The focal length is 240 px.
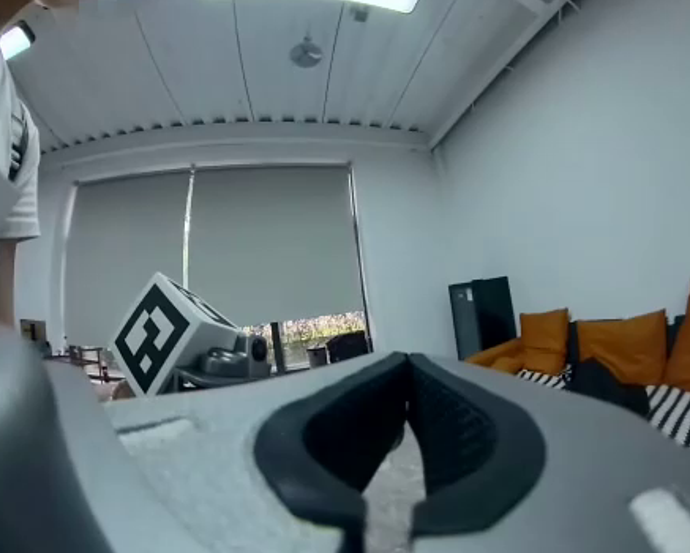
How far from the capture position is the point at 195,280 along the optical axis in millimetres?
2224

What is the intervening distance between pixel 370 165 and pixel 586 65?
212.2 cm

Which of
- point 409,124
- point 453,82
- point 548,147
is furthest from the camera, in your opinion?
point 409,124

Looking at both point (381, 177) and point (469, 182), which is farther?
point (381, 177)

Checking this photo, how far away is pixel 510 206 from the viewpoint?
1.555m

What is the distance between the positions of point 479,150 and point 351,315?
2045 millimetres

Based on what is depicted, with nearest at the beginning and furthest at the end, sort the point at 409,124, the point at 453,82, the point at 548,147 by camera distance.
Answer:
the point at 548,147 → the point at 453,82 → the point at 409,124

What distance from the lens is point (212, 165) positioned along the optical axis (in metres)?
2.239

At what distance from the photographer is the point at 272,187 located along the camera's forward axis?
7.825 feet

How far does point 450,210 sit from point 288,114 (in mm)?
1999

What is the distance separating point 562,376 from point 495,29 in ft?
8.162

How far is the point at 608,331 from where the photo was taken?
772 millimetres

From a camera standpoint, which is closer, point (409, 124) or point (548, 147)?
point (548, 147)

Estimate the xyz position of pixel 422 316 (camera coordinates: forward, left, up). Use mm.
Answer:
(2244, -733, -407)

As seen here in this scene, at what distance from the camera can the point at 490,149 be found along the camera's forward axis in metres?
1.651

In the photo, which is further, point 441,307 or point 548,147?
point 441,307

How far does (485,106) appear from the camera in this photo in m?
1.584

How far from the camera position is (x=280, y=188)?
2395mm

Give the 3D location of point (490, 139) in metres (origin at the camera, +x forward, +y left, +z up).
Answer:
(1.631, -1.255, 1.213)

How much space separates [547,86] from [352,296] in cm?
247.3

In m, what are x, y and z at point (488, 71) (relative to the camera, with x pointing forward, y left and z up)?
(1.239, -1.068, 1.636)

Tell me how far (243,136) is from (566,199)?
9.321 ft

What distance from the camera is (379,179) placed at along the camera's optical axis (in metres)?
2.363
